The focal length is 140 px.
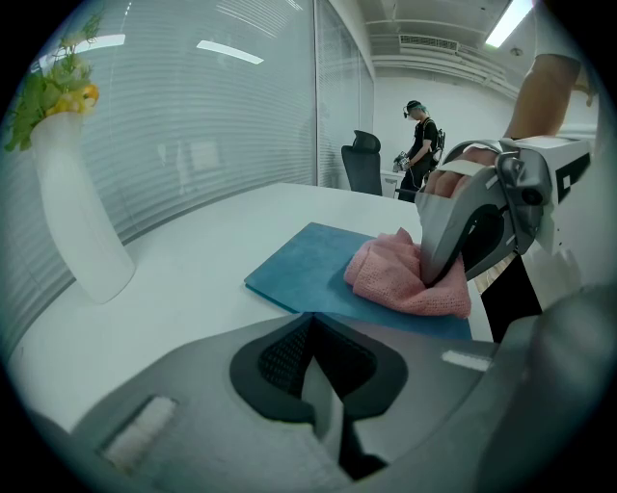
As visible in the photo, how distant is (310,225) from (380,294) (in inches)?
6.52

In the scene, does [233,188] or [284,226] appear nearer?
[284,226]

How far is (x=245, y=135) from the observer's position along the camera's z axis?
1.395 feet

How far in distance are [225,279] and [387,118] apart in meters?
3.230

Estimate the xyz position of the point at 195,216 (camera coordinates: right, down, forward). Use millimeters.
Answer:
(-309, -75, 327)

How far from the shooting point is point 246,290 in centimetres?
14.3

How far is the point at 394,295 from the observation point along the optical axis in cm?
10.9

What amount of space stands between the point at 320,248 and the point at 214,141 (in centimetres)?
47.4

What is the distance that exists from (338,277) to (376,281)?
41 mm

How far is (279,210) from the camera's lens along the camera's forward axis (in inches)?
13.39

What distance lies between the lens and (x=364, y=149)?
3.351 ft

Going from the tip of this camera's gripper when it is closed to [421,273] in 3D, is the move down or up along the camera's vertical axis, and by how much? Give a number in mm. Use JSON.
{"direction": "up", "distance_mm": 24}

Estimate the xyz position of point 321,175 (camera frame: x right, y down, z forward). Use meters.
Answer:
(0.076, -0.480, 0.962)

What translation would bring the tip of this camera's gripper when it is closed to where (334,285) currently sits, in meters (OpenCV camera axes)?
(0.016, -0.012, 0.032)

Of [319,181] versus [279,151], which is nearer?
[279,151]

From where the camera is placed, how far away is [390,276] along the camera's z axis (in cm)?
11.9

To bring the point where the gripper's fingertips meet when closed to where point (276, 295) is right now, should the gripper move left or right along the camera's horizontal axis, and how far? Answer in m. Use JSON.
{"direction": "left", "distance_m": 0.041}

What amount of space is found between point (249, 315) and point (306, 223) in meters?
0.195

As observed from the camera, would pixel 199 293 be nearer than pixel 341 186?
Yes

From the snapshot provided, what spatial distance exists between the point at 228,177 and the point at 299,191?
0.825ft

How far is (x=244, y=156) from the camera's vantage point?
17.99 inches

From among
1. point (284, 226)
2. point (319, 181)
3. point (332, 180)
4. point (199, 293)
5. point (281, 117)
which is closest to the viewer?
point (199, 293)

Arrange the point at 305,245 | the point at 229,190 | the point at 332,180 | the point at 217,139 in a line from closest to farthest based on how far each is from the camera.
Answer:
the point at 305,245, the point at 217,139, the point at 229,190, the point at 332,180

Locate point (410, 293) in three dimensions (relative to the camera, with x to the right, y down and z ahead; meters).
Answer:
(0.086, 0.043, 0.108)

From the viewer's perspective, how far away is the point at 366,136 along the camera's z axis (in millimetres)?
969

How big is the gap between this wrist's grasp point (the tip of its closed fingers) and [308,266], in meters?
0.064

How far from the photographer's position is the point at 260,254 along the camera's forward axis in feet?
0.644
